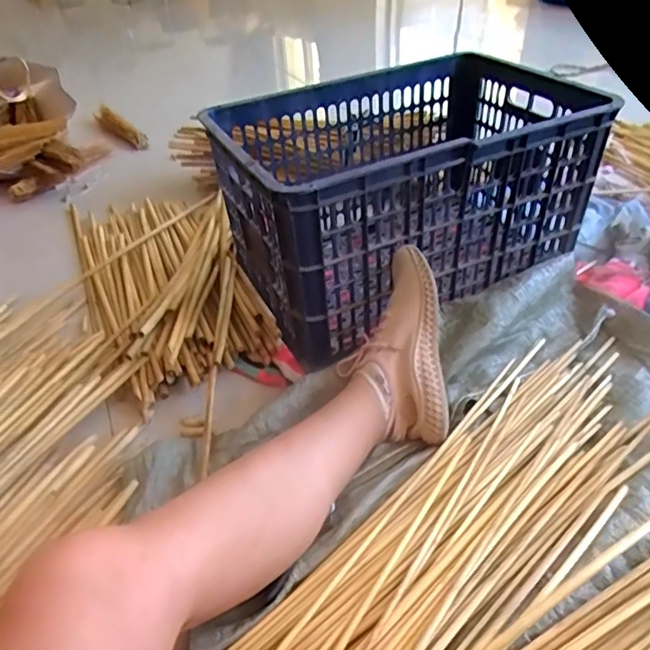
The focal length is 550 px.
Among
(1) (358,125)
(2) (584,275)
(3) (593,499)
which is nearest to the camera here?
(3) (593,499)

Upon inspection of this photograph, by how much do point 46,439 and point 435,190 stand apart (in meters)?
0.57

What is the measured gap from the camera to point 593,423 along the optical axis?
25.05 inches

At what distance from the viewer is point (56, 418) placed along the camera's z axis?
2.288 ft

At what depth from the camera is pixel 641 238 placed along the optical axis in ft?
2.79

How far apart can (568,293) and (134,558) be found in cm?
67.4

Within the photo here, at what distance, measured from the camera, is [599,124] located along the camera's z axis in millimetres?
707

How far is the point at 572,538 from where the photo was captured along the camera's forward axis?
0.50 metres

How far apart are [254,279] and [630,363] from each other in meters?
0.54

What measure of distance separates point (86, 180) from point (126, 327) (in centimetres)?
78.8

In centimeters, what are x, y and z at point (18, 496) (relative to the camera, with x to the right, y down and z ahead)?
(-35.2, 19.7, 62.9)

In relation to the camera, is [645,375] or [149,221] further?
[149,221]

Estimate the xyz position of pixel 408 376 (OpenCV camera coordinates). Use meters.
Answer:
(0.098, 0.061, 0.641)

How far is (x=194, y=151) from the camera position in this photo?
4.050 feet

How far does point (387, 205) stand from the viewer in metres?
0.65

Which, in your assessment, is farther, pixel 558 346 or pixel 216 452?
pixel 558 346

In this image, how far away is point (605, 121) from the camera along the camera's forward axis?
2.309 ft

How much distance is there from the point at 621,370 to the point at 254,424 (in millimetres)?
461

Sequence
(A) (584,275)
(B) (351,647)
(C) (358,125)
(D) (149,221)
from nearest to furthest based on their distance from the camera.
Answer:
(B) (351,647)
(A) (584,275)
(C) (358,125)
(D) (149,221)

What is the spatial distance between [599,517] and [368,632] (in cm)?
23.8

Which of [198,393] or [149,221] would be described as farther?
[149,221]

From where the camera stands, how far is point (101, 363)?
0.79 metres

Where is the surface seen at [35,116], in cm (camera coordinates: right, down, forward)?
(-80.3, -57.7, 151.8)
